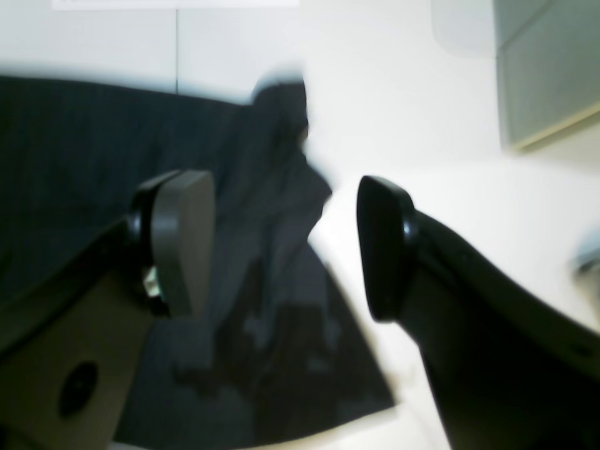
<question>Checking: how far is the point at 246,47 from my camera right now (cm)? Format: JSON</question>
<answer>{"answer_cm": 33}</answer>
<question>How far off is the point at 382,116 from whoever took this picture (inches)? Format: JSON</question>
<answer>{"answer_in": 13}</answer>
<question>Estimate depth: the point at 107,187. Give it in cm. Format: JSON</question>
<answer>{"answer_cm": 28}</answer>
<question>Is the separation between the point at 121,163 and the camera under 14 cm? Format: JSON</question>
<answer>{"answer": false}</answer>
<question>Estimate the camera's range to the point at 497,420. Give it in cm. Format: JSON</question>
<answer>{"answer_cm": 6}</answer>
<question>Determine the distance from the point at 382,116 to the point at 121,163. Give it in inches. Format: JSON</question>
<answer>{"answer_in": 10}</answer>
